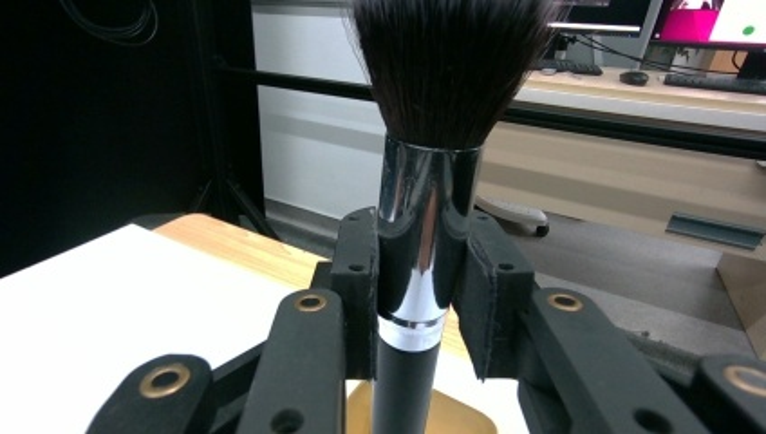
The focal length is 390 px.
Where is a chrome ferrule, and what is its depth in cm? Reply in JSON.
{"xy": [429, 176], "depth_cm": 7.7}
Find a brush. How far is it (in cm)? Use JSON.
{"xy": [450, 49], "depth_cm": 6.4}
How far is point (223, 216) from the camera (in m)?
1.65
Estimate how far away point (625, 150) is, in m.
1.15
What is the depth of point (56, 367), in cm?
33.2
